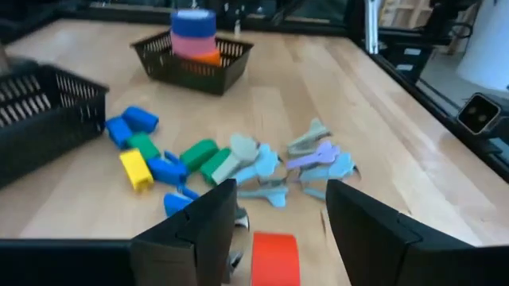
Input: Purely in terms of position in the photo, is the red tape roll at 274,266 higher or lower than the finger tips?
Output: lower
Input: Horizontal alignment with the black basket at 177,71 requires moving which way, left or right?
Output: left
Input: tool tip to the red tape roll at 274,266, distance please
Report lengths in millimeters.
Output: about 51 millimeters
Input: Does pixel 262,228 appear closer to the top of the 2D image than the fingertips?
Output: no
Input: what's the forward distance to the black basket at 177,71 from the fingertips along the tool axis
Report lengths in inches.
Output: about 11.4 inches
